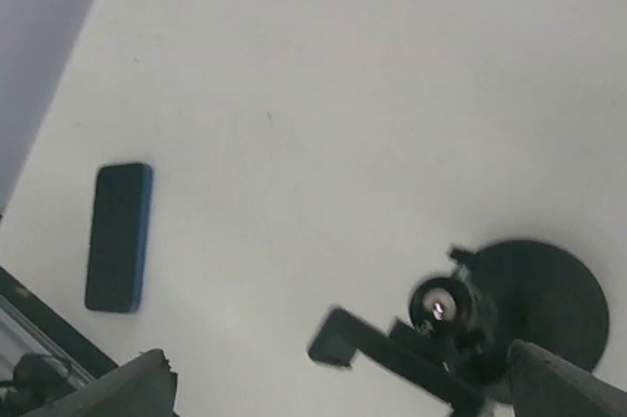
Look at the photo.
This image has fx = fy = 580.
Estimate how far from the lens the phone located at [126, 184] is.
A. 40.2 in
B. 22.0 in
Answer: B
